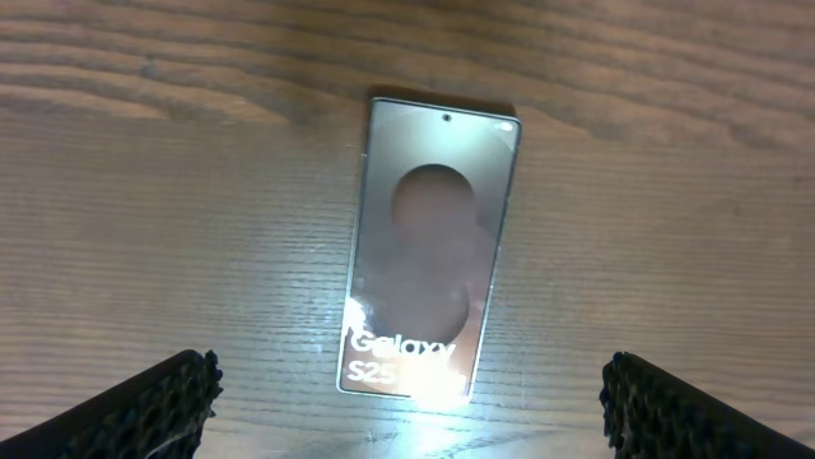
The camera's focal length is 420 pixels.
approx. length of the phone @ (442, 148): 16.0 centimeters
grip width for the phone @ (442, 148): 7.5 centimeters
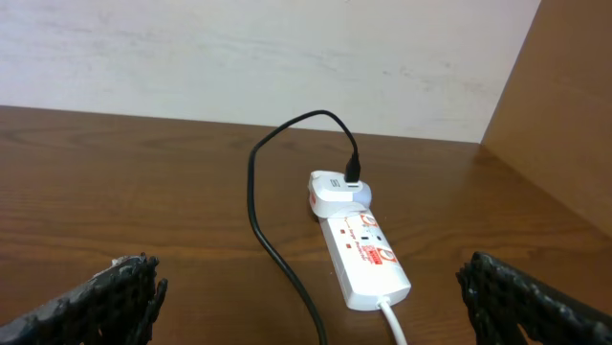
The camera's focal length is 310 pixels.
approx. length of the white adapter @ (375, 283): 15.3 centimeters
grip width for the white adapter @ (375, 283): 6.4 centimeters
